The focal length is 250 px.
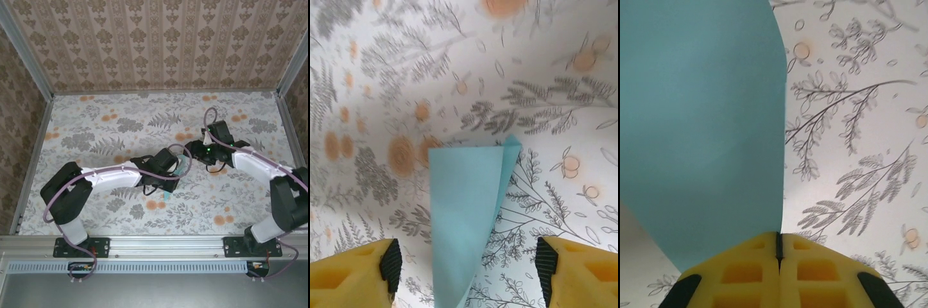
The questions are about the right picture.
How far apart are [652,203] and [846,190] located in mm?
103

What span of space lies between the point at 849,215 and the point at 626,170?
11.9cm

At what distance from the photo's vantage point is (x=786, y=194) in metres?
0.135

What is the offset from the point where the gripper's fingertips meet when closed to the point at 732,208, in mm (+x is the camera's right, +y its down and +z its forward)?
(-23, -7, 34)

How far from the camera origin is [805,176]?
0.451 feet

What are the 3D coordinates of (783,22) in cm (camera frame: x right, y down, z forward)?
(0.5, -6.9, 13.0)

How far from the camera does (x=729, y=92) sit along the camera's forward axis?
0.125 m

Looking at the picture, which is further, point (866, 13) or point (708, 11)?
point (866, 13)

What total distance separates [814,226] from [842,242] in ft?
0.069

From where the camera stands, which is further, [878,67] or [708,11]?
[878,67]

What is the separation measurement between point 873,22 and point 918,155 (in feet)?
0.282

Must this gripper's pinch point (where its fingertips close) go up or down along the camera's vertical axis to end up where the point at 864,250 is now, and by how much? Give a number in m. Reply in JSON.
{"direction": "down", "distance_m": 0.024}

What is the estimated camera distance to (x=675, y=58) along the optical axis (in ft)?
0.378

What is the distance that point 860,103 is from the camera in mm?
145

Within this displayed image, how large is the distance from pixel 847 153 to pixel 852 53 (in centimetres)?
5.7

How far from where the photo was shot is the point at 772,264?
2.68 inches

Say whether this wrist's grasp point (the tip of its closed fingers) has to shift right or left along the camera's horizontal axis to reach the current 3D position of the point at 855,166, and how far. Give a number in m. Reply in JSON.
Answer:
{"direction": "right", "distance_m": 0.046}

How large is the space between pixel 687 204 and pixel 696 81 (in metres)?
0.059

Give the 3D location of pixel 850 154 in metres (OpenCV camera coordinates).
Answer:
(0.044, 0.000, 0.145)

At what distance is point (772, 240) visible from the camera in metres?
0.083

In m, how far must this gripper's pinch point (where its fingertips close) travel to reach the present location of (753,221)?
0.039

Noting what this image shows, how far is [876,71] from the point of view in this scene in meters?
0.147

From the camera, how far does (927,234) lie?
0.163 metres

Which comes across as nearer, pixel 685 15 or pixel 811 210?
pixel 685 15

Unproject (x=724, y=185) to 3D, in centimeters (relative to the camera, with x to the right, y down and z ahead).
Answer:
(-2.5, 1.6, 12.6)
